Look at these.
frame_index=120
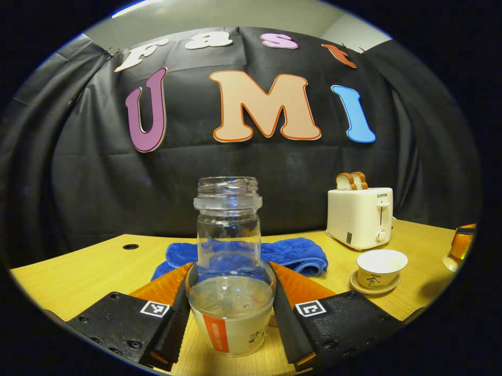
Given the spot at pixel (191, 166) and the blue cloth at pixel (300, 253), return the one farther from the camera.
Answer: The spot at pixel (191, 166).
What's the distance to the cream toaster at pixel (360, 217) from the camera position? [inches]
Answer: 13.0 inches.
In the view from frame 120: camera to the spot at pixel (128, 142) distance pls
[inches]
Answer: 19.7 inches.
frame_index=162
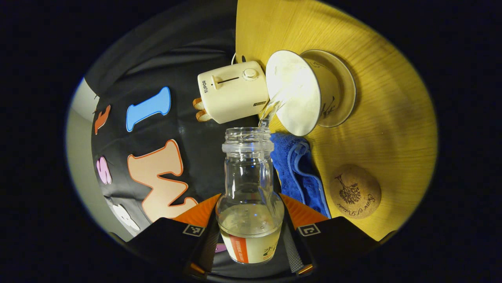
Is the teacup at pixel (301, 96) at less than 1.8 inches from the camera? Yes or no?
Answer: No.
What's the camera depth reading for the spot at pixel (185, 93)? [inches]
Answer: 16.2 inches.
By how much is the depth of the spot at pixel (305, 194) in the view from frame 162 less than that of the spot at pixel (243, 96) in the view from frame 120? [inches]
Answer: 9.2 inches.
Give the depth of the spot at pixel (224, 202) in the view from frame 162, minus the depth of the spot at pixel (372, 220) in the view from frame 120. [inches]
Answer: -8.8 inches.
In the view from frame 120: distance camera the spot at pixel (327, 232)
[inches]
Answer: 20.3 inches.
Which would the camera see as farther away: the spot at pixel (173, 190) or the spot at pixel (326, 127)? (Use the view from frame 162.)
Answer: The spot at pixel (173, 190).
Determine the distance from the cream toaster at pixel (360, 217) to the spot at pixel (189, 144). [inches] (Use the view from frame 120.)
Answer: 21.4 inches.
